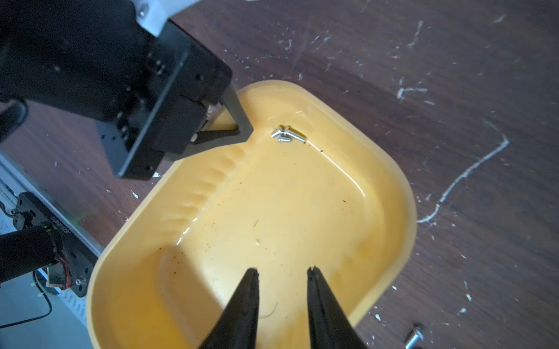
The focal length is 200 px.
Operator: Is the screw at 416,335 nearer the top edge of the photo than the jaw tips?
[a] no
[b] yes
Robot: [a]
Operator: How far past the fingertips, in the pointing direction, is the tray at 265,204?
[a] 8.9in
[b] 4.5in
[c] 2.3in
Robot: [b]
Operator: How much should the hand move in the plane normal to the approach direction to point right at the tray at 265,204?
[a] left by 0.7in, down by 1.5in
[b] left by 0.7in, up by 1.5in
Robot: [a]
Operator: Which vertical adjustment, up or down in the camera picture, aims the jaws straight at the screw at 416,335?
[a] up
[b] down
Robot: [b]
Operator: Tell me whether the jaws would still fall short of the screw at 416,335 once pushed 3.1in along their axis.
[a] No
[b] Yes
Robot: [a]
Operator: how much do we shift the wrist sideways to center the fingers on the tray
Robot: left by 0.7in
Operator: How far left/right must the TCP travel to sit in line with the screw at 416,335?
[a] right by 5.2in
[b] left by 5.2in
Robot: [a]
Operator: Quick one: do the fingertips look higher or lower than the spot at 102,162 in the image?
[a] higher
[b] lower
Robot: [b]
